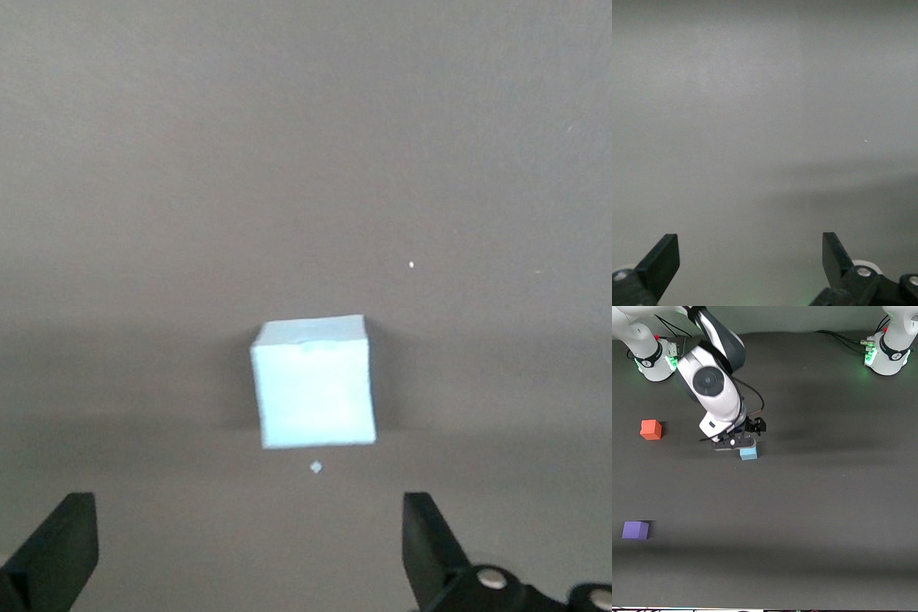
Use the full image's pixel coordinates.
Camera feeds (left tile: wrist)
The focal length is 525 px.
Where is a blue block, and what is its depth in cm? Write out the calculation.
Location: (311, 382)
Edge pixels: (255, 387), (371, 378)
Size in the image = √((371 − 255)² + (387 − 378)²) = 116 px
Physical size ≈ 6.4 cm
Depth = focal length × physical size / size in the image = 525 × 6.4 / 116 = 29.0 cm
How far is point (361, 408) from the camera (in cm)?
28.8
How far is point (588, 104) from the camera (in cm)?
28.8
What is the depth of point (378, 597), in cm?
38.2
